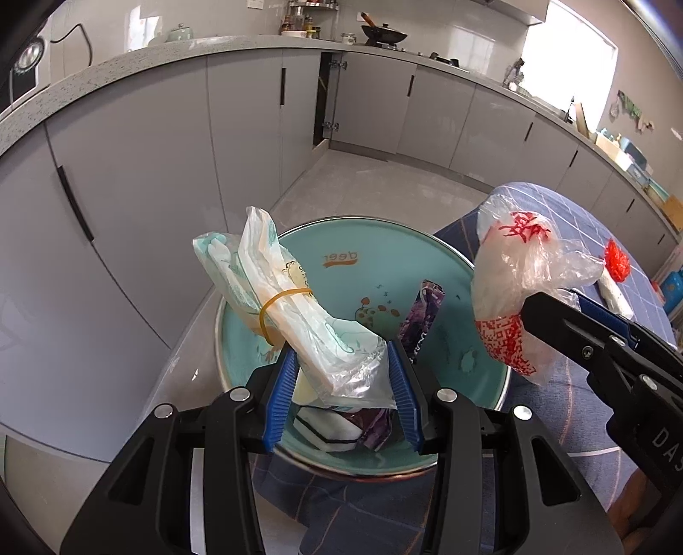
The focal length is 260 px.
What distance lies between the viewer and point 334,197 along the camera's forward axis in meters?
1.325

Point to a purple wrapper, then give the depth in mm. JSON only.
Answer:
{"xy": [421, 322], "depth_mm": 250}

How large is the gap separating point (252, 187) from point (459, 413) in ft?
3.093

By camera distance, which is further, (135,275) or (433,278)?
(135,275)

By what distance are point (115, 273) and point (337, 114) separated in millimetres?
1622

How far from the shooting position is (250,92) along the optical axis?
0.594 meters

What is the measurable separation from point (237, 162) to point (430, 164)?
1.378 meters

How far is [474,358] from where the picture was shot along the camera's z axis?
211 millimetres

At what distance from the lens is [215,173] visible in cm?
61.9

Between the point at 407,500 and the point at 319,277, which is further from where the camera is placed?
the point at 319,277

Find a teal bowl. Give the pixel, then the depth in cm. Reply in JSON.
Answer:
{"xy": [342, 239], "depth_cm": 26.1}

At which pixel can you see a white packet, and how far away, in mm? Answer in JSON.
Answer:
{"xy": [329, 431], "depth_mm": 232}

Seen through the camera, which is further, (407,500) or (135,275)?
(135,275)

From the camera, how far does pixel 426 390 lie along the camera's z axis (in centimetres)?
8.2

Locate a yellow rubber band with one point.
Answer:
(263, 315)

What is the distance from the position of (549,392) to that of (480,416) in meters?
0.126

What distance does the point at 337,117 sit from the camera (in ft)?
4.983

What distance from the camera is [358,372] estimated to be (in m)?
0.109

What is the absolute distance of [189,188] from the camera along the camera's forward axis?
0.534m

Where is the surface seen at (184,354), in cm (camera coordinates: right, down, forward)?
(-47.8, 22.5, 67.4)

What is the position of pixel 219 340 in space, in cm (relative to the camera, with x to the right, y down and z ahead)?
(-7.8, 3.8, 15.3)
